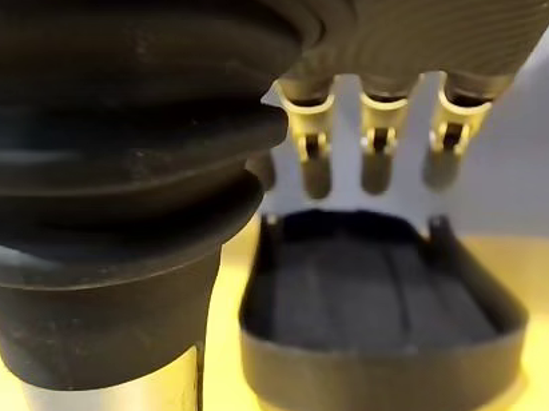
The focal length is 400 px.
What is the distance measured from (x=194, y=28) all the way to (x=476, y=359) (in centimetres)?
20.9

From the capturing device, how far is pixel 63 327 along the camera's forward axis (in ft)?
0.215

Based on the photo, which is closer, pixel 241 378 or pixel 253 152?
pixel 253 152

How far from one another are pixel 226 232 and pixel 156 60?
0.028 meters

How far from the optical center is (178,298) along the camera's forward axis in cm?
7.1

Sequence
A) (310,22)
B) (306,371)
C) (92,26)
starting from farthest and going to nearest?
(306,371), (310,22), (92,26)

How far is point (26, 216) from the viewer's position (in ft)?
0.180

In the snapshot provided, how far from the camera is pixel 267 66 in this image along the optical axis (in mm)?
64

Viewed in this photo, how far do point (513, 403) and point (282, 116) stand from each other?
0.200 m

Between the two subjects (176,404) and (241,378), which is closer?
(176,404)

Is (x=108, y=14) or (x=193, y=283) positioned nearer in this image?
(x=108, y=14)

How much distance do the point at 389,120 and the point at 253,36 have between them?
0.334ft

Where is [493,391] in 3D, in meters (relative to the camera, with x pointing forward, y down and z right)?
(0.190, 0.095, 0.111)

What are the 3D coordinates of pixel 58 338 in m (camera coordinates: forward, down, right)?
(0.066, 0.021, -0.033)

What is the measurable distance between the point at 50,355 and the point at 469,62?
95mm

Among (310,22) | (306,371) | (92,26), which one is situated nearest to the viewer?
(92,26)

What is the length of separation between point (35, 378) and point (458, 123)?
13.1cm

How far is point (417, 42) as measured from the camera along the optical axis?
0.259 ft

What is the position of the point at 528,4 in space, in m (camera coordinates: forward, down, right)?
(0.066, -0.034, 0.043)

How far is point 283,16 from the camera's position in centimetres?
6.3

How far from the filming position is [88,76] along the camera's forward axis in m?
0.048

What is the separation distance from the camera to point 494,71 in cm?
8.5

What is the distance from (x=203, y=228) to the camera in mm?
63
